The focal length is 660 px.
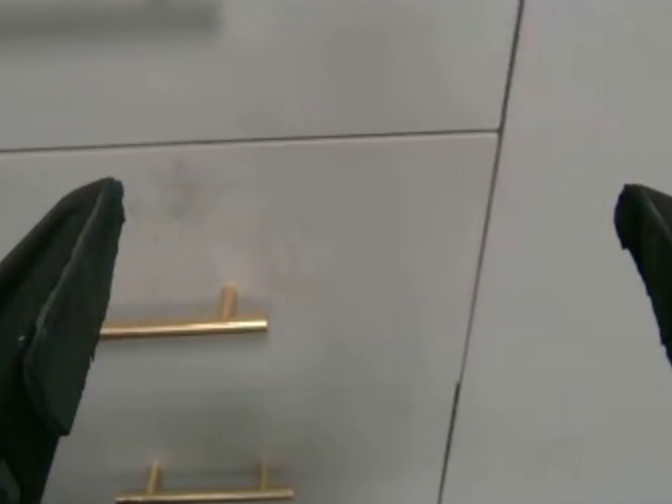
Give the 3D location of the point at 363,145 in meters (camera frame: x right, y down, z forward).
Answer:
(0.015, -0.061, 0.367)

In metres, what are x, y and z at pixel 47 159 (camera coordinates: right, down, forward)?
(-0.159, -0.051, 0.352)

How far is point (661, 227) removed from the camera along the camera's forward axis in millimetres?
113

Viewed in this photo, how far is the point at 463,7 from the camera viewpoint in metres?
0.313

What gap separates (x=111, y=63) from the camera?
31.5 centimetres

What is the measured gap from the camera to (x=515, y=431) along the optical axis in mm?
607

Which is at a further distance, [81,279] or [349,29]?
[349,29]

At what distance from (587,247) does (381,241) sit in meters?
0.145

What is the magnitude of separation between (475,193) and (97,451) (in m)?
0.421

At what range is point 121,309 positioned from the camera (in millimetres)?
445

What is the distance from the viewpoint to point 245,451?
59.9 centimetres

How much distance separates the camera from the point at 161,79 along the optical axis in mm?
324

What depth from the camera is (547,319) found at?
0.497 meters

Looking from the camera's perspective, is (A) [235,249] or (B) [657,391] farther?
(B) [657,391]

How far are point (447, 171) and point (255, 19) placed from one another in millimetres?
146

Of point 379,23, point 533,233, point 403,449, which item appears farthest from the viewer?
point 403,449

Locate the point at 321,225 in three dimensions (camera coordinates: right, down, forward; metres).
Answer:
(-0.010, -0.017, 0.408)

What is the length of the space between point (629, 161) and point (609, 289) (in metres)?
0.119

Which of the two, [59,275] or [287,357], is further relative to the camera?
[287,357]

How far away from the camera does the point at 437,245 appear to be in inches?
16.94

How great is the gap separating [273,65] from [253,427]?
350 mm

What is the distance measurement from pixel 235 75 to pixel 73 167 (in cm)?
10.8

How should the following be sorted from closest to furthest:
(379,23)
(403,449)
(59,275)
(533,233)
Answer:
(59,275) → (379,23) → (533,233) → (403,449)
